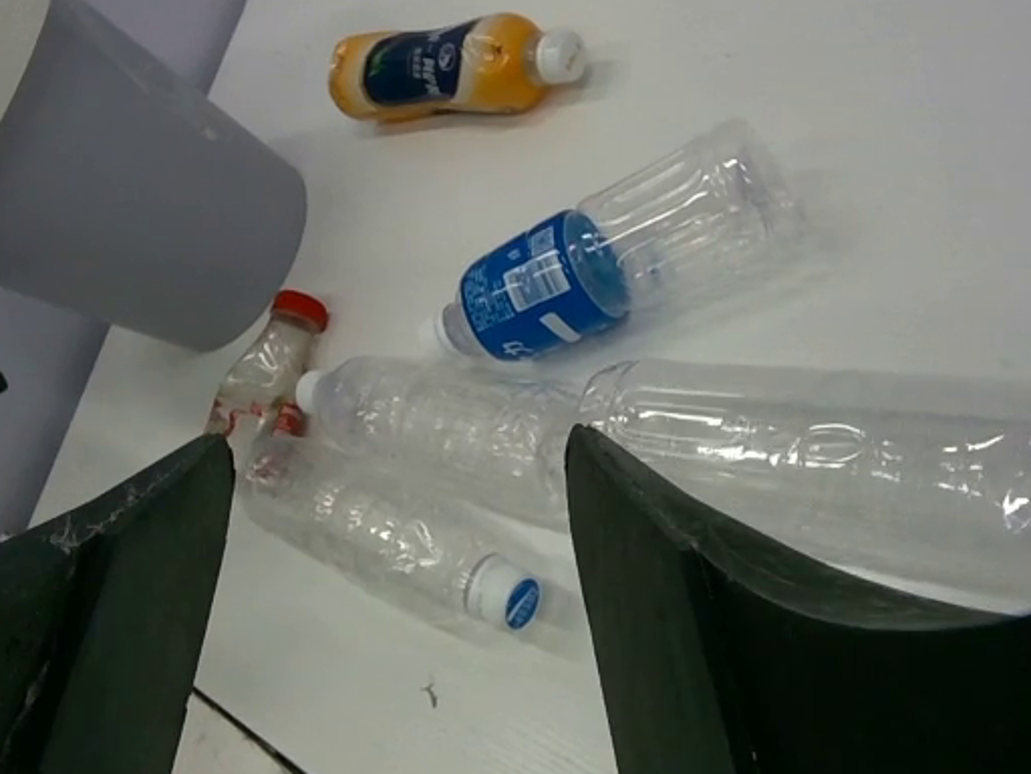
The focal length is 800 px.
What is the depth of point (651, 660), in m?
0.093
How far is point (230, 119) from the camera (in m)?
0.642
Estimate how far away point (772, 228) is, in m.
0.373
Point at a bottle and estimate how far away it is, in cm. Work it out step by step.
Location: (488, 65)
Opposite edges: (454, 27), (459, 110)
Size in pixels = √((459 - 454)² + (110 - 27)²) = 83 px
Real size ≈ 5.3 cm
Depth = focal length · real size / size in pixels = 800 · 5.3 / 83 = 51.1 cm
